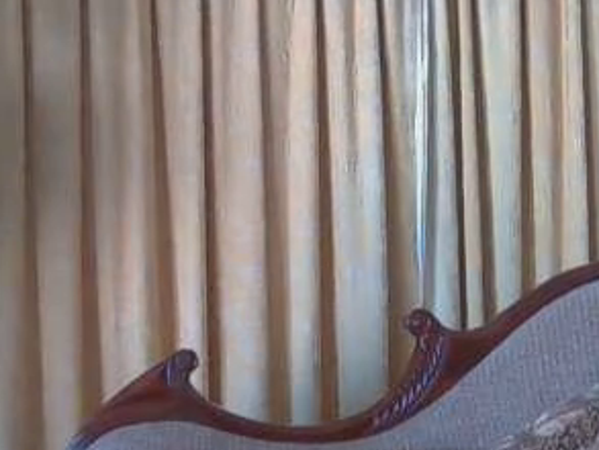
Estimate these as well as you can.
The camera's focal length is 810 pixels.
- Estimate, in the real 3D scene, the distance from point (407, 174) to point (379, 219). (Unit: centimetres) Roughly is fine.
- 16 cm
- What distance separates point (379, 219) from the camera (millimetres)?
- 2438 mm
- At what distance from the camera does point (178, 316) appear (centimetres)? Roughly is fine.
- 238 cm
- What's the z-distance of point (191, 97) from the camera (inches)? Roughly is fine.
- 95 in
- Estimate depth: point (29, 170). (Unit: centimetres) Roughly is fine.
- 235 cm
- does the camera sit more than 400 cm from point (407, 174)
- no
